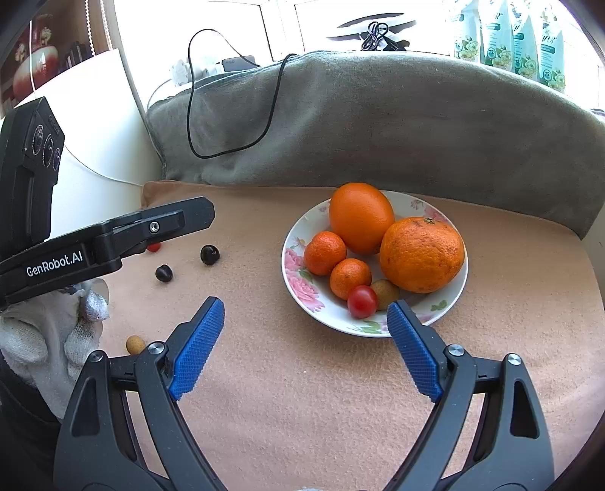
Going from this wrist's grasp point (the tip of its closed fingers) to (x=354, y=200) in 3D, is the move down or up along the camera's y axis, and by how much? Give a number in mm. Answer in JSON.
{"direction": "up", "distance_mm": 72}

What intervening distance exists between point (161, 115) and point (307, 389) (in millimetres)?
486

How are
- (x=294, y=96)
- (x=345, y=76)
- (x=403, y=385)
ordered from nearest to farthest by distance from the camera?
(x=403, y=385), (x=345, y=76), (x=294, y=96)

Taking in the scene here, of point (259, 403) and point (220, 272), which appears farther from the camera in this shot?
point (220, 272)

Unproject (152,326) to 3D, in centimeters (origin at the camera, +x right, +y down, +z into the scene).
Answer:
(-17.7, 10.2, 21.6)

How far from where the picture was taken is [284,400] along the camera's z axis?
14.8cm

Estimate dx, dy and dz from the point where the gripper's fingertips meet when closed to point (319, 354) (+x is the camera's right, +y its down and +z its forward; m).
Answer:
(0.011, 0.059, 0.044)

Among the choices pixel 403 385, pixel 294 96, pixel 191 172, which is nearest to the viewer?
pixel 403 385

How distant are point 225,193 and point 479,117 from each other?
39.1 cm

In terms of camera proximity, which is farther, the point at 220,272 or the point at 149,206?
the point at 149,206

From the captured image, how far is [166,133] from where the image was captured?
367mm

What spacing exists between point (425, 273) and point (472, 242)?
5.04 inches

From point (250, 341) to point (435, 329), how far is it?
0.537ft

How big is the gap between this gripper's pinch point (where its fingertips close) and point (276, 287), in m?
0.108

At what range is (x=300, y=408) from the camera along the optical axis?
14.1 centimetres

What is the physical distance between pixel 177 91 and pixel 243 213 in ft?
0.990

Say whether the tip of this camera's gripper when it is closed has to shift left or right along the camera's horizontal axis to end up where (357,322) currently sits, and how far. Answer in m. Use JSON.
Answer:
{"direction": "right", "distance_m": 0.039}

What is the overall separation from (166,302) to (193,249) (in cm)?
8.9

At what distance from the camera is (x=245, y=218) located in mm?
324

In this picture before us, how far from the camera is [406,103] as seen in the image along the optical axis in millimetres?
192

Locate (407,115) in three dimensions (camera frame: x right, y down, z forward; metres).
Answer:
(0.107, -0.129, 0.201)

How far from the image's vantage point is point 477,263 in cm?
19.5

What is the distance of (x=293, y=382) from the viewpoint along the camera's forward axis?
0.159 meters

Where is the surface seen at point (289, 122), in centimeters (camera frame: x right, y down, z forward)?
(-1.8, -14.3, 26.2)

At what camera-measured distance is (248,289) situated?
0.237 meters

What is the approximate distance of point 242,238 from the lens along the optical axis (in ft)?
0.973

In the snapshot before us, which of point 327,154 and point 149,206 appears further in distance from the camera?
point 149,206
